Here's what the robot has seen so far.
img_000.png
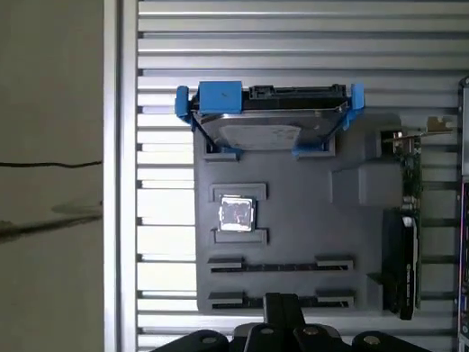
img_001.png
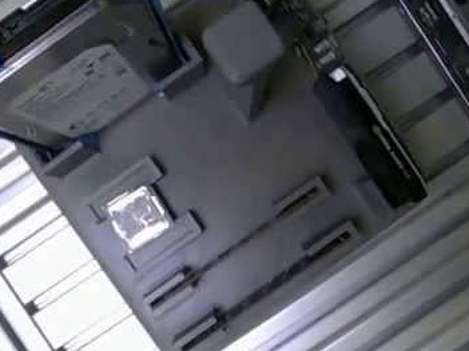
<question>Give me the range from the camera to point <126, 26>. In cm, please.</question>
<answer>25.7 centimeters</answer>
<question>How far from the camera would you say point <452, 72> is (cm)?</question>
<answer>36.1 centimeters</answer>
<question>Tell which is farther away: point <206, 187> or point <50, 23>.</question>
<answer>point <206, 187></answer>
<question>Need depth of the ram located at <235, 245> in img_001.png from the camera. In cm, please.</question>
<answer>36.5 centimeters</answer>
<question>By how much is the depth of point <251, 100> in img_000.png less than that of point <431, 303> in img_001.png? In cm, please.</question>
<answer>14.7 centimeters</answer>
